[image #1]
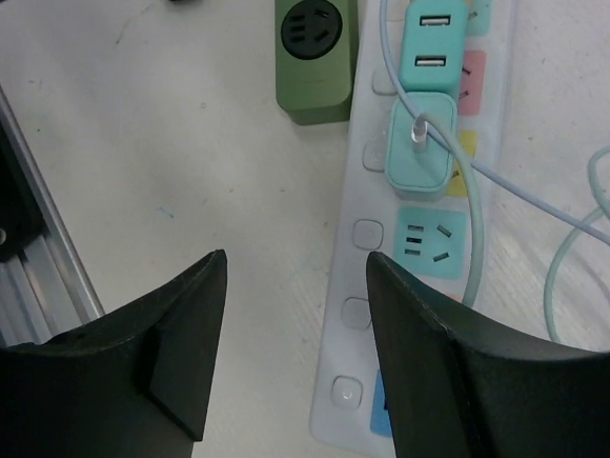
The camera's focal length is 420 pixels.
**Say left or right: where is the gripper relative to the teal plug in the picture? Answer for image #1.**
left

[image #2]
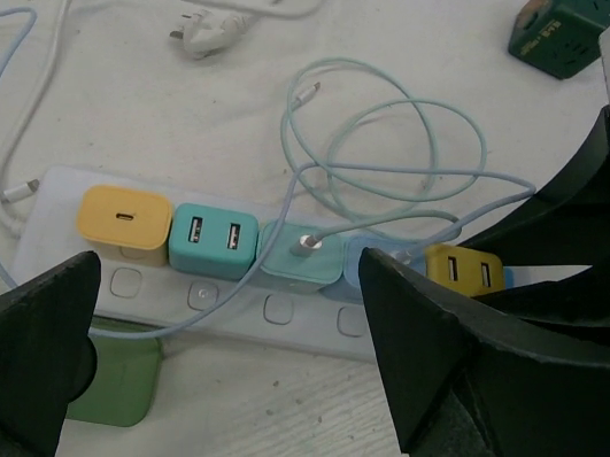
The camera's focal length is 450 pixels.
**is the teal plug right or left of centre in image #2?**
left

